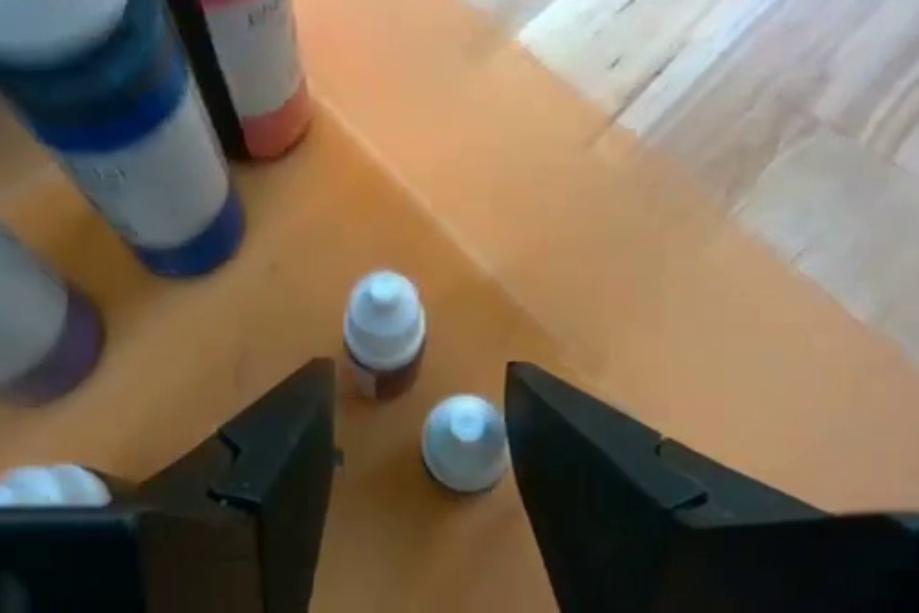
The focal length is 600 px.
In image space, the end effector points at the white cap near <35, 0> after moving up.
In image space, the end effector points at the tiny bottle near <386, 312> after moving up.
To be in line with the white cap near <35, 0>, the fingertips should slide 6 cm left.
